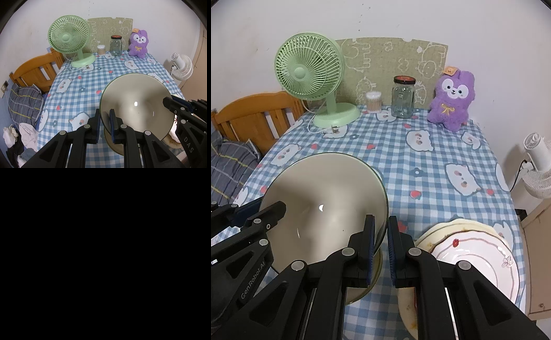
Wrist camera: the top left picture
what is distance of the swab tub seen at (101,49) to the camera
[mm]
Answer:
approximately 481 millimetres
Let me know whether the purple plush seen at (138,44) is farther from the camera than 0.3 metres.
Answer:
yes
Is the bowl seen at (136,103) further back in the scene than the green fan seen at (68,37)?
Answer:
no
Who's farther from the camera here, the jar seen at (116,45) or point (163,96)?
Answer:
the jar seen at (116,45)
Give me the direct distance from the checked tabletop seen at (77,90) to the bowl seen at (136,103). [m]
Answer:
approximately 0.258 metres
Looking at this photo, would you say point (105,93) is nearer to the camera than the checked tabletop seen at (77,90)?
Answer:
yes
